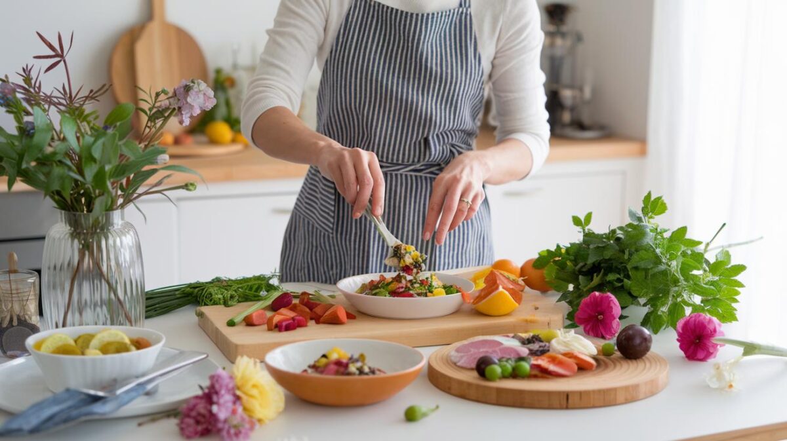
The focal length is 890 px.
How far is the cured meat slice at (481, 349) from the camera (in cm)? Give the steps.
Edge pixels: (449, 360), (520, 343)
True size ≈ 9.5 cm
Apparent size = sqrt((520 - 449)^2 + (360 - 343)^2) = 73 px
Depth = focal length * true size / apparent size = 890 * 9.5 / 73 = 115.8 cm
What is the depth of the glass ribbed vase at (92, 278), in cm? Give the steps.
Edge pixels: (90, 213), (90, 325)
True size ≈ 14.5 cm
Apparent size = 325 - 213 = 112 px
Depth = focal length * true size / apparent size = 890 * 14.5 / 112 = 115.2 cm
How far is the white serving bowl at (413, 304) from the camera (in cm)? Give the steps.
Edge pixels: (336, 287), (473, 287)
True size ≈ 20.6 cm
Apparent size = 473 - 336 = 137 px
Depth = focal length * true size / apparent size = 890 * 20.6 / 137 = 133.8 cm
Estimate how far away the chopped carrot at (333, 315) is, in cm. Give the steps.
Edge pixels: (319, 319), (348, 319)
True size ≈ 4.2 cm
Apparent size = 348 - 319 = 29 px
Depth = focal length * true size / apparent size = 890 * 4.2 / 29 = 128.9 cm
